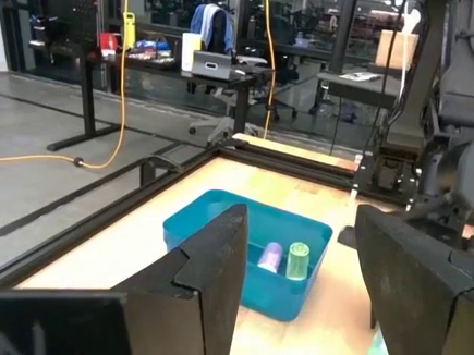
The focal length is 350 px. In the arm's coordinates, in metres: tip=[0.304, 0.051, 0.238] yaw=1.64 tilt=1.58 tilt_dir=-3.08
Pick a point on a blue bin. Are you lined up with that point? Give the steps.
Blue bin: pixel (275, 295)
Going straight down, the gripper lands: below the image
Offset right in the image ≈ 0.032 m
Offset up in the image ≈ 0.213 m
Image right, in the arm's axes = (cos(yaw), sin(yaw)) = (cos(1.64), sin(1.64)) = (-0.069, 0.998)
Image up, in the arm's axes = (-sin(yaw), cos(yaw)) = (-0.998, -0.069)
Move = offset right · image right + offset up · image up = 0.032 · (-0.069, 0.998) + 0.213 · (-0.998, -0.069) = (-0.215, 0.017) m
Goal = tip + move = (0.304, 0.051) + (-0.215, 0.017) = (0.089, 0.068) m
Length of the move = √((-0.215)² + 0.017²) = 0.216 m
Lined up (within 0.02 m)? 0.216 ≥ 0.02, so no
